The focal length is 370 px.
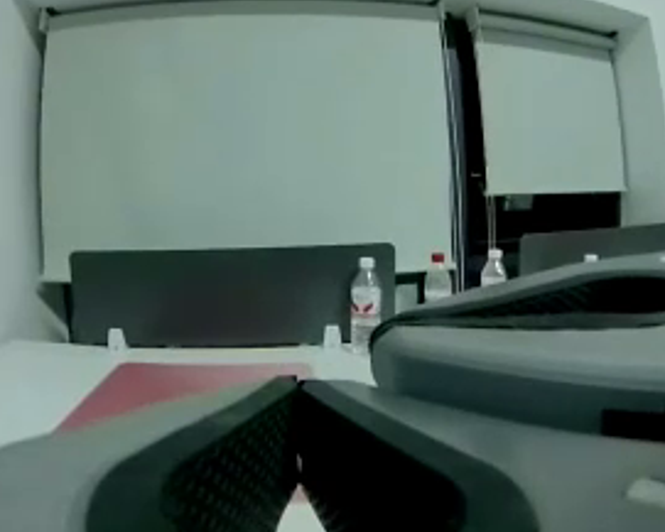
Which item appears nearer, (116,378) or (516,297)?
(516,297)

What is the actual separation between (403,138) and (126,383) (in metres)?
0.967

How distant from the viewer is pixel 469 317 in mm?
97

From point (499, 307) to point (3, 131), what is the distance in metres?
1.219

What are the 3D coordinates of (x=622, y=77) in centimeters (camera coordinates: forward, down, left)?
(119.7, -71.3, -120.9)

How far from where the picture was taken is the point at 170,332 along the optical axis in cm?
86.3

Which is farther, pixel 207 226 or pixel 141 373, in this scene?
pixel 207 226

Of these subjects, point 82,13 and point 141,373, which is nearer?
point 141,373

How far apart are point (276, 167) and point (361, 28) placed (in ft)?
1.683

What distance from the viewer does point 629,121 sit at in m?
1.223

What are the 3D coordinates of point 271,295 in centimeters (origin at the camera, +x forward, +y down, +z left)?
(87.7, 7.2, 14.4)

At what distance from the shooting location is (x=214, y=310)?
0.866 meters

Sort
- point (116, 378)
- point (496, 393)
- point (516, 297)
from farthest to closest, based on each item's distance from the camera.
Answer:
point (116, 378)
point (516, 297)
point (496, 393)

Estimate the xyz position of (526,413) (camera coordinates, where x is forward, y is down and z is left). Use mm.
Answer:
(72, 31, -40)

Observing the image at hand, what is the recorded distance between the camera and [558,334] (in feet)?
0.249

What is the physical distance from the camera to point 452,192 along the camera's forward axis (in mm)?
1117

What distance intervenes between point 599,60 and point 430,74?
0.838m

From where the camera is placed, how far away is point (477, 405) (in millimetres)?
81

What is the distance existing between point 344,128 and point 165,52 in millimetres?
584

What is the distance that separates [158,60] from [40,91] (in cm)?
43.1

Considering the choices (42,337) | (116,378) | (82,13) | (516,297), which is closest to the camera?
(516,297)

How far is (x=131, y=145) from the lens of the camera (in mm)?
933

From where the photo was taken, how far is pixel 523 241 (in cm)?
94.6
